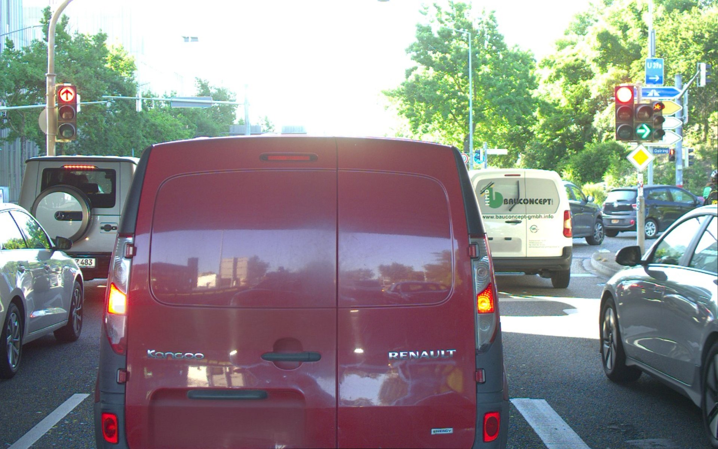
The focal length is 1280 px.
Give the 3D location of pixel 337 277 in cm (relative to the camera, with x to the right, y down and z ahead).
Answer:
(-8, 22, 505)

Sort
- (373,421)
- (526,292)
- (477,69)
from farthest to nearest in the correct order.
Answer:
1. (477,69)
2. (526,292)
3. (373,421)

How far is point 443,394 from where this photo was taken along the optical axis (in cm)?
510

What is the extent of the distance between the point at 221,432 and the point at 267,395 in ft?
0.83

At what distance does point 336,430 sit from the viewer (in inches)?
198

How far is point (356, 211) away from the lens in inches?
201

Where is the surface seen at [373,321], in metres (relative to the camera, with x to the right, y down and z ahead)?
(0.07, 0.40, 5.06)

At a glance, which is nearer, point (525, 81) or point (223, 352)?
point (223, 352)

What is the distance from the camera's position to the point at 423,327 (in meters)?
5.11

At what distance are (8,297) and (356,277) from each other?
5649mm

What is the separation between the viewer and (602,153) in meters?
78.5

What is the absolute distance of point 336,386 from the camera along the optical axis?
16.6 ft

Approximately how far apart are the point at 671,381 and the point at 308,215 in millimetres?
4726

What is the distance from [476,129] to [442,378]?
231 feet

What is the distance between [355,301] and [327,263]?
189 mm

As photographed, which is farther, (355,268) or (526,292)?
(526,292)

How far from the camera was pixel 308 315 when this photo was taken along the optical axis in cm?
504

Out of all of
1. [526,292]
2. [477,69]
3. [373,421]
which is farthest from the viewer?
[477,69]

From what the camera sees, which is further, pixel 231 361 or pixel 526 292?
pixel 526 292

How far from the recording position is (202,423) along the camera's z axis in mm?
5080

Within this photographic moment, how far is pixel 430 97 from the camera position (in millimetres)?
73402

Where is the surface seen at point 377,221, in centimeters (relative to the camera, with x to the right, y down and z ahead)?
(8, 1, 510)

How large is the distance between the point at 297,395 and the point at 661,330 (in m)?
4.67
